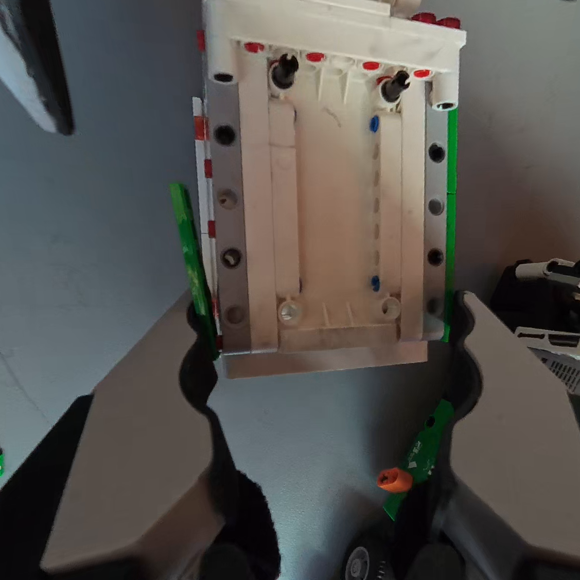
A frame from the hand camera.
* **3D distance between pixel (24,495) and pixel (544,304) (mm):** 171
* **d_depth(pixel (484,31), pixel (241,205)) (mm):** 76
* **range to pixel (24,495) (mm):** 70
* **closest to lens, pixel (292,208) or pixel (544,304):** pixel (292,208)
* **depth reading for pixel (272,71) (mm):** 119
